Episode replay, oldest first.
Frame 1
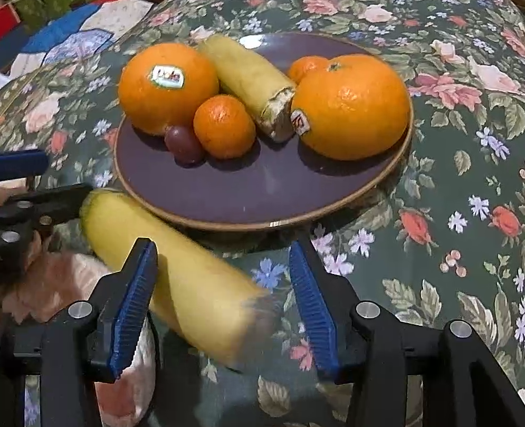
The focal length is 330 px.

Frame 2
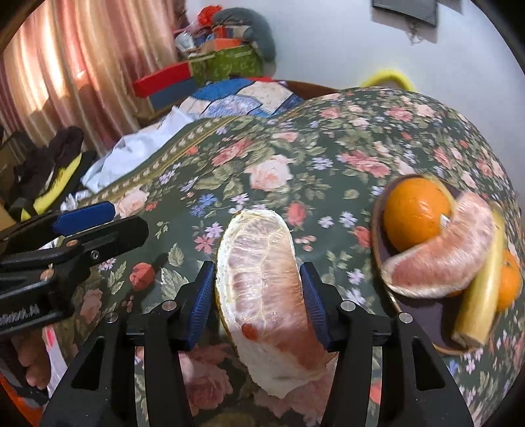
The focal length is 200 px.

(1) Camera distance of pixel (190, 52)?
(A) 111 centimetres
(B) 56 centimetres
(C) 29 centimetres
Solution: A
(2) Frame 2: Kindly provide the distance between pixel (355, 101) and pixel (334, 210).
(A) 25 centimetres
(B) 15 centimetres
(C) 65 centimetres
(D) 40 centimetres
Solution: D
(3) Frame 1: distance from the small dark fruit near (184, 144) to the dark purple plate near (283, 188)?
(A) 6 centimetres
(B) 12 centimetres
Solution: A
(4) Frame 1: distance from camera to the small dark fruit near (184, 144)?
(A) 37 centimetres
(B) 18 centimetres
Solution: B
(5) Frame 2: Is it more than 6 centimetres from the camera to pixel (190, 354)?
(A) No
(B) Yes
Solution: B
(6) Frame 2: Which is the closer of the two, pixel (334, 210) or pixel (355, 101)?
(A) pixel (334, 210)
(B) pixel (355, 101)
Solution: A
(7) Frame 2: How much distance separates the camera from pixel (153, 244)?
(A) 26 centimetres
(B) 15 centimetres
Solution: B
